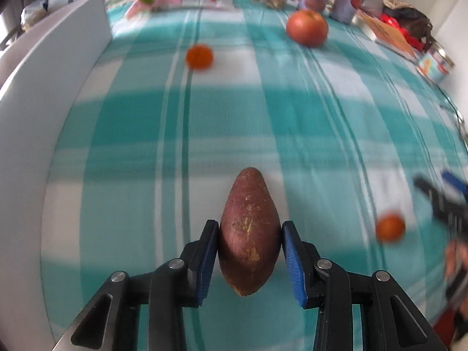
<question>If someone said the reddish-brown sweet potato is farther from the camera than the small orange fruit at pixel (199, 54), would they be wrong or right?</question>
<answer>wrong</answer>
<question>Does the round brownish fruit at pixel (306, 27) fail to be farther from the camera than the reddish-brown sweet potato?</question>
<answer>no</answer>
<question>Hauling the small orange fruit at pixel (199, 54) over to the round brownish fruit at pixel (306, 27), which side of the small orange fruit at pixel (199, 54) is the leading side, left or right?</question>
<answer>right</answer>
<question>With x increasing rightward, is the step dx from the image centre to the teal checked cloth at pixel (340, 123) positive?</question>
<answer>yes</answer>
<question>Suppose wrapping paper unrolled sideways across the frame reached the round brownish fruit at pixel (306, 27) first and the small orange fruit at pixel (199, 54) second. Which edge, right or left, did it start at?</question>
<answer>right</answer>
